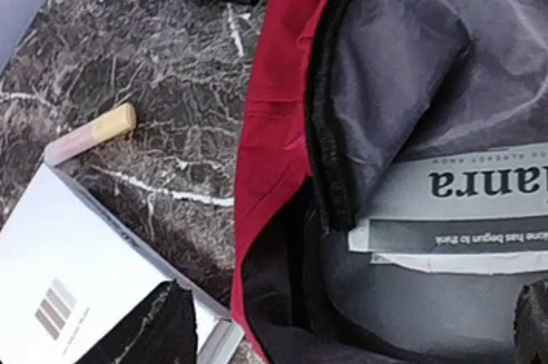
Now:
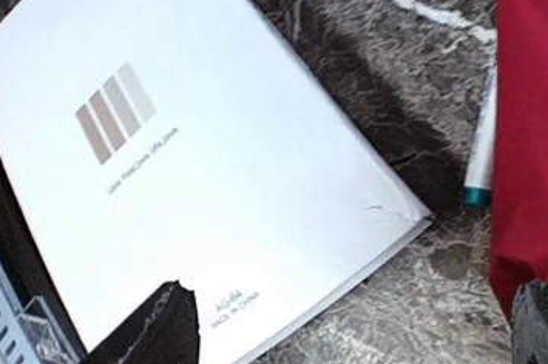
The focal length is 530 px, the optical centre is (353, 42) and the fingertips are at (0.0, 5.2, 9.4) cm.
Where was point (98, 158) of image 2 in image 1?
[52, 337]
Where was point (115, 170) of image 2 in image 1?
[63, 341]
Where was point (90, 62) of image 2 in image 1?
[36, 282]
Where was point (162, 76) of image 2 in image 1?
[76, 280]
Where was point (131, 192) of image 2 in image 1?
[74, 350]
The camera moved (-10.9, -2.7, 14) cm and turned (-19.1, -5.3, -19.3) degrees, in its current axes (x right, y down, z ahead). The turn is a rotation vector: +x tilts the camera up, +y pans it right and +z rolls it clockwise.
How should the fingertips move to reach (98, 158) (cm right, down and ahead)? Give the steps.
Same point in image 1: (52, 337)
Lens distortion: too large to triangulate
Depth ≈ 21.2 cm
Right of the camera ≈ -11.3 cm
Down from the camera ≈ 5.1 cm
Offset = (right, down, depth) - fingertips = (-11.3, 5.1, 21.2) - (0.0, 5.2, 9.4) = (-11.3, -0.1, 11.8) cm
Is that point where the fingertips would close? no
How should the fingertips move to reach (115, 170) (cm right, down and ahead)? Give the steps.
Same point in image 1: (63, 341)
Lens distortion: too large to triangulate
Depth ≈ 20.8 cm
Right of the camera ≈ -10.3 cm
Down from the camera ≈ 5.5 cm
Offset = (right, down, depth) - fingertips = (-10.3, 5.5, 20.8) - (0.0, 5.2, 9.4) = (-10.3, 0.3, 11.4) cm
Is that point where the fingertips would close? no
